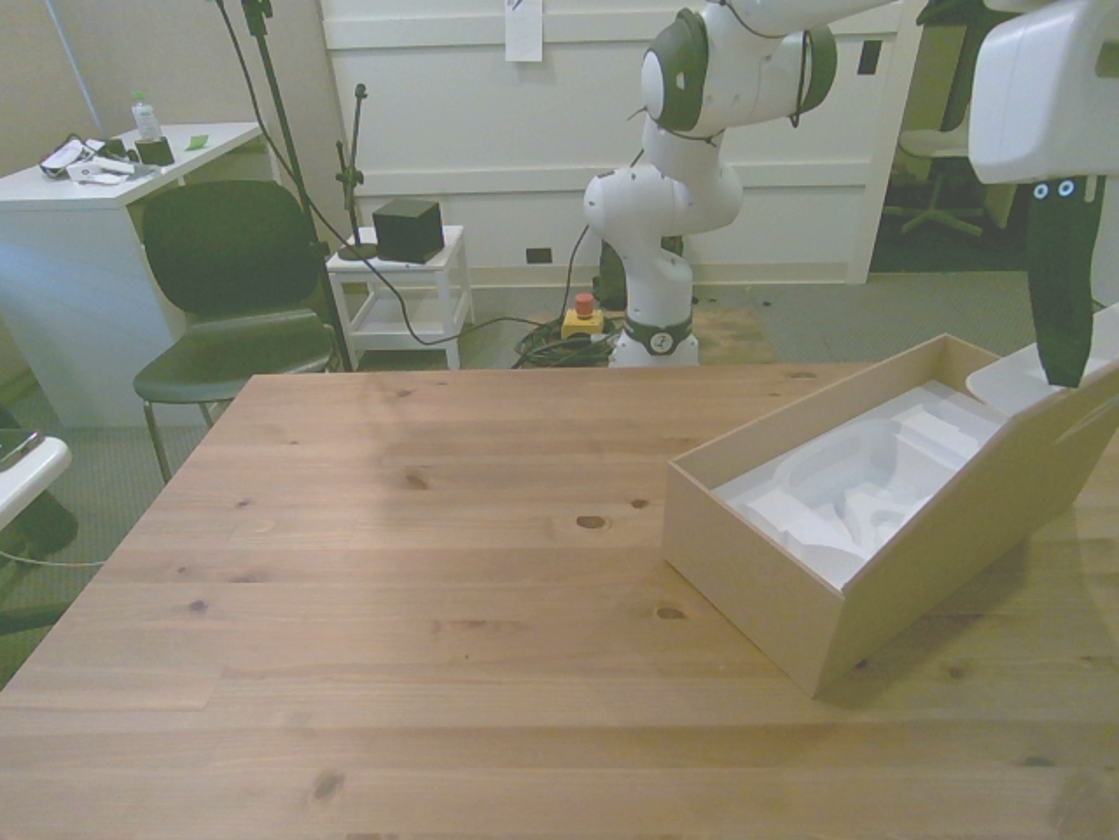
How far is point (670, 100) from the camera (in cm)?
73.1
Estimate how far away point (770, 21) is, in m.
0.638
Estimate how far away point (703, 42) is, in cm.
69.1
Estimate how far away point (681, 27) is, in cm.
70.8
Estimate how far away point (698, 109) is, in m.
0.736
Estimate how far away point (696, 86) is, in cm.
71.7
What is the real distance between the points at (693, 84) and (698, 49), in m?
0.032
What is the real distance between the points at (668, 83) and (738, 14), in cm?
9.0
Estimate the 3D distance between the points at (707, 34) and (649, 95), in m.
0.087
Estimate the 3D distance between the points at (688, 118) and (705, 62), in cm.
5.9
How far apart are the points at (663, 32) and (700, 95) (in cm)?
7.8
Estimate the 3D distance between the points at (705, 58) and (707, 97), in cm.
3.9
